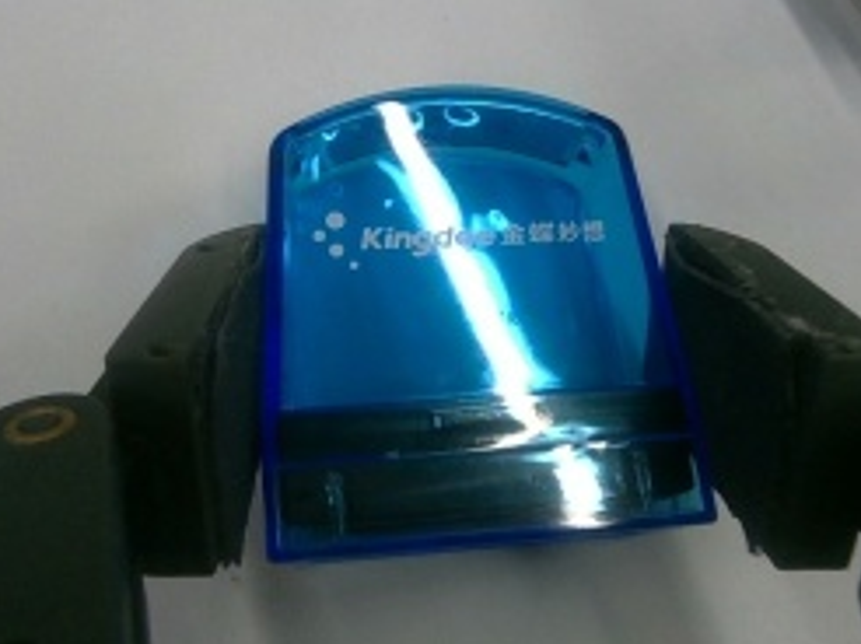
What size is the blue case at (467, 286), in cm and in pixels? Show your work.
Real span: about 5.3 cm
Endpoints: (448, 90), (492, 539)
Span in the image = sqrt((492 - 448)^2 + (539 - 90)^2) = 451 px
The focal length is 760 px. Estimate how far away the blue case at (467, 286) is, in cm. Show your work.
Depth = focal length * real span / span in the image = 760 * 5.3 / 451 = 8.9 cm
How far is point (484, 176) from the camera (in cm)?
9.1
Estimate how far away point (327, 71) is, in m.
0.121
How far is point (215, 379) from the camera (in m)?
0.070
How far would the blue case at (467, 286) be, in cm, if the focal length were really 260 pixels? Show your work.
Depth = focal length * real span / span in the image = 260 * 5.3 / 451 = 3.1 cm
